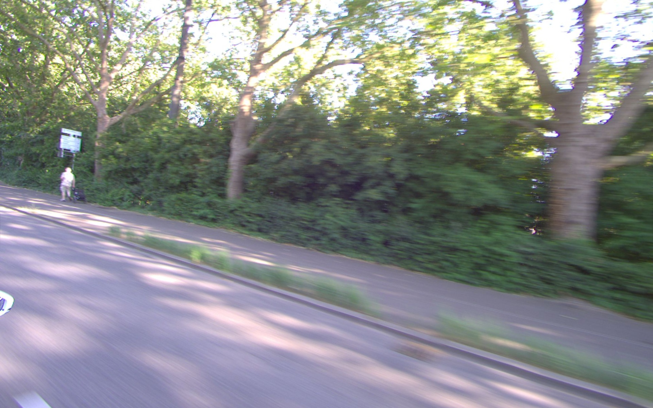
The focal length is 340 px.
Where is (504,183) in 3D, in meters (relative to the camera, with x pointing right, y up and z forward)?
(4.57, 0.73, 8.70)

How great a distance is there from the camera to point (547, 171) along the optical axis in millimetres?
8427

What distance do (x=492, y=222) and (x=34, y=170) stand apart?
2773 cm

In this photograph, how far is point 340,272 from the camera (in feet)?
25.3

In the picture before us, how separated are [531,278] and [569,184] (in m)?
2.20

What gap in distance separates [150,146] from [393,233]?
1249 cm

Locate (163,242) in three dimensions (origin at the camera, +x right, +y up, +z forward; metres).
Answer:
(-3.86, -0.66, 7.84)

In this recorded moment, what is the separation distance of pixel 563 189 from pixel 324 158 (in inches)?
238

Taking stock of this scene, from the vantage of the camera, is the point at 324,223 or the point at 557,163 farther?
the point at 324,223

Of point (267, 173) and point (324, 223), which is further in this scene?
point (267, 173)

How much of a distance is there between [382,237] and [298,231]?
9.25ft

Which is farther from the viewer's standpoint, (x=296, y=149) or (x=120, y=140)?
(x=120, y=140)

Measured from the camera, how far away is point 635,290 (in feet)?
21.6

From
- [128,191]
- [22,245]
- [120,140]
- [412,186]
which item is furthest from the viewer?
[120,140]

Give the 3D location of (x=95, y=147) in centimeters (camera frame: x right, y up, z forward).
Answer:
(-1417, 387, 2043)

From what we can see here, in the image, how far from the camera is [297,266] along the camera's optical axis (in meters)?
7.84

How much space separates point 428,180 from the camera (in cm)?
959

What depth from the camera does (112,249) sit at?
25.8 feet

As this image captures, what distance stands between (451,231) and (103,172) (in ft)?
54.9

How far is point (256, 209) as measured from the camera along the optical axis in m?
11.9

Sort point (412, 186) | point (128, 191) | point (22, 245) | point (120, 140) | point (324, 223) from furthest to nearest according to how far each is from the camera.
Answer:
1. point (120, 140)
2. point (128, 191)
3. point (324, 223)
4. point (412, 186)
5. point (22, 245)

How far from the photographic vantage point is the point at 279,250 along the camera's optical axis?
982 centimetres

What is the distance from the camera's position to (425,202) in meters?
9.37
